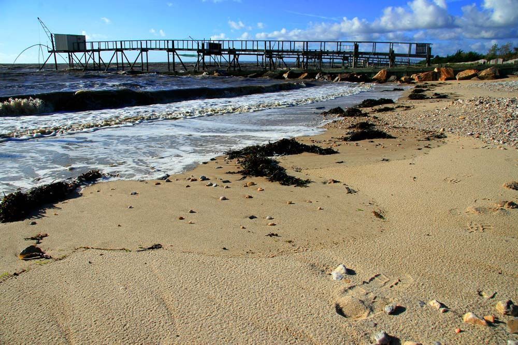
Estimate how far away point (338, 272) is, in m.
2.18
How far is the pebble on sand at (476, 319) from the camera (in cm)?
173.6
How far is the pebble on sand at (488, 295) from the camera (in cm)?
194.4
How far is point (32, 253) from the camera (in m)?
2.49
